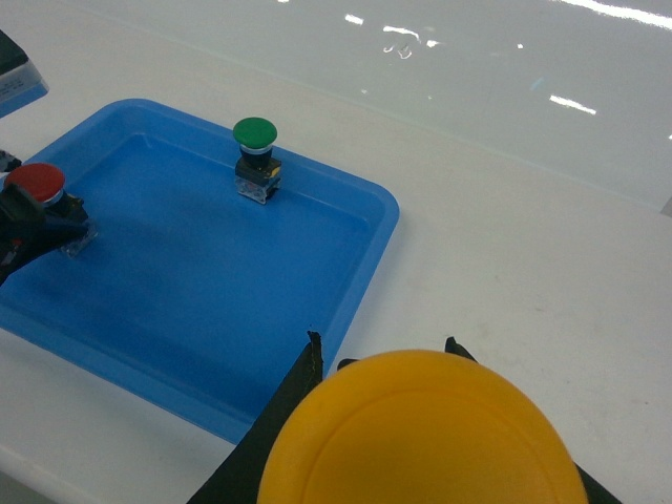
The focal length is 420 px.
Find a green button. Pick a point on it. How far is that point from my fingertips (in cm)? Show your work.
Where the fingertips would meet: pixel (379, 357), depth: about 10.1 cm
Green button: pixel (253, 131), depth: about 36.3 cm
Ahead = object depth - fingertip depth = 36.3 - 10.1 = 26.2 cm
Right of the fingertips: about -8.5 cm
Down from the fingertips: about -13.6 cm
Distance = sqrt(ahead^2 + right^2 + down^2) = sqrt(26.2^2 + (-8.5)^2 + (-13.6)^2) = 30.7 cm
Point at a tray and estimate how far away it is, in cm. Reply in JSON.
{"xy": [194, 296], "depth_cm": 34.5}
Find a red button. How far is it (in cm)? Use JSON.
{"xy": [40, 179], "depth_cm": 30.7}
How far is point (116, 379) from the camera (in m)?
0.270
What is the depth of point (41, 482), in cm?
25.8
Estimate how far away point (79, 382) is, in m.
0.293
